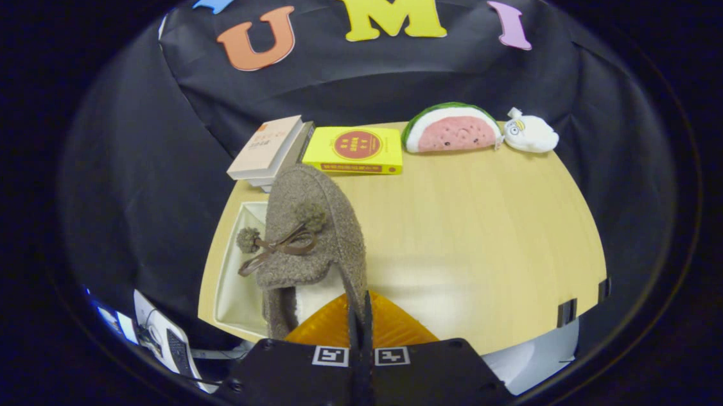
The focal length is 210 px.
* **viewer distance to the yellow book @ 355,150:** 550 millimetres
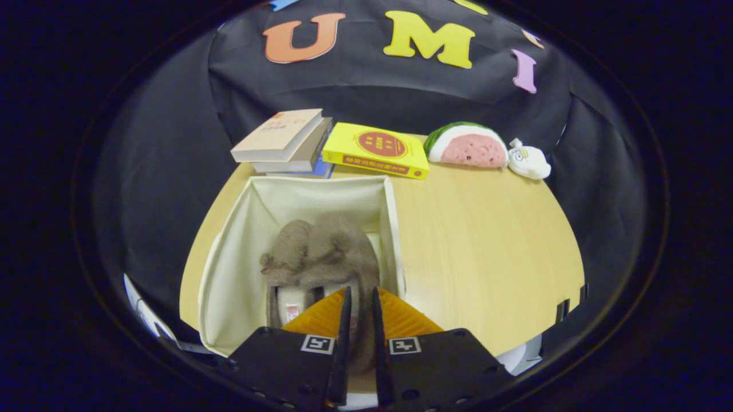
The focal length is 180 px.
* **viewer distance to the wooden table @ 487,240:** 343 millimetres
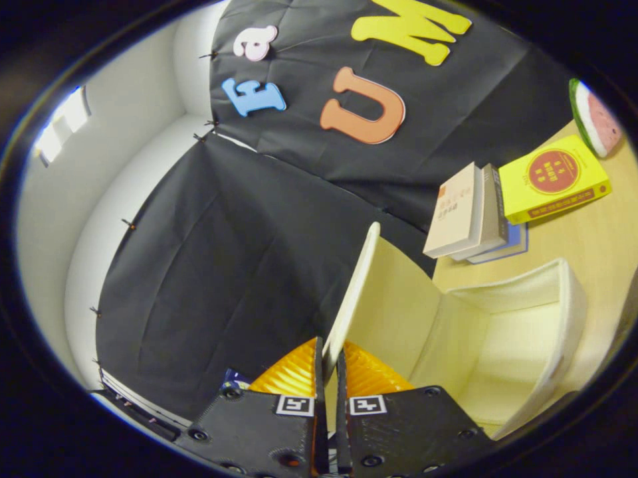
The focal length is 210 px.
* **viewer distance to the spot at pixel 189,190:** 1047 millimetres
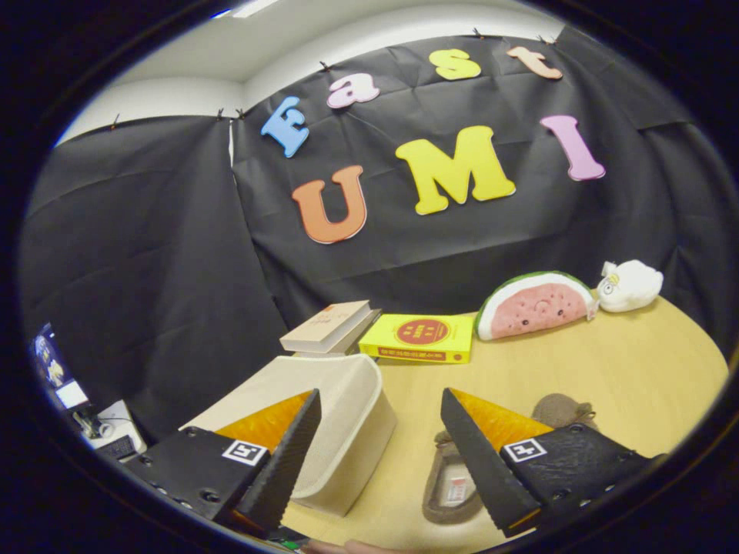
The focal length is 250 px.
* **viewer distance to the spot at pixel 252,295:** 1087 millimetres
